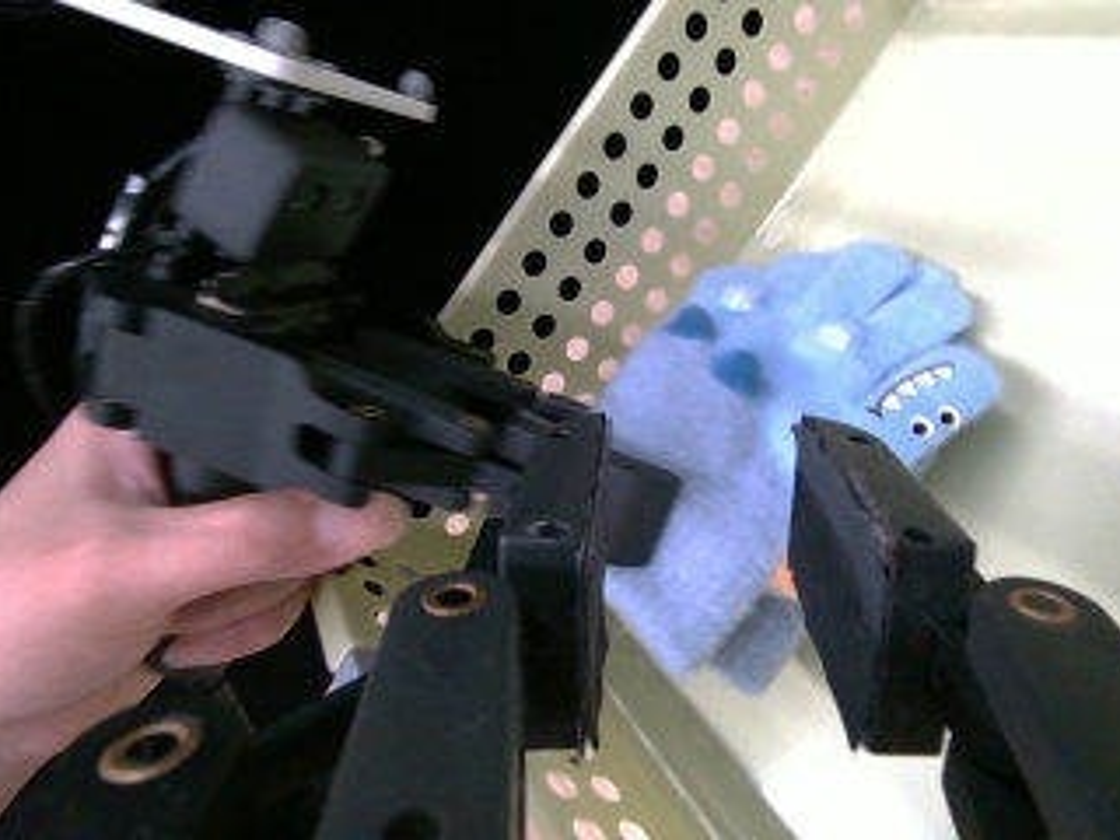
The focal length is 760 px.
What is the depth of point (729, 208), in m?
0.271
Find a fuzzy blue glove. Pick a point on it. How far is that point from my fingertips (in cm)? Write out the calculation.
Where the fingertips would meet: pixel (685, 464), depth ≈ 11.2 cm
Fuzzy blue glove: pixel (813, 334), depth ≈ 18.7 cm
Ahead = object depth - fingertip depth = 18.7 - 11.2 = 7.5 cm
Right of the fingertips ≈ 3.7 cm
Down from the fingertips ≈ -2.7 cm
Distance = √(ahead² + right² + down²) = √(7.5² + 3.7² + (-2.7)²) = 8.8 cm
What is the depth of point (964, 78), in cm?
24.4
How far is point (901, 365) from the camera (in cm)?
18.4
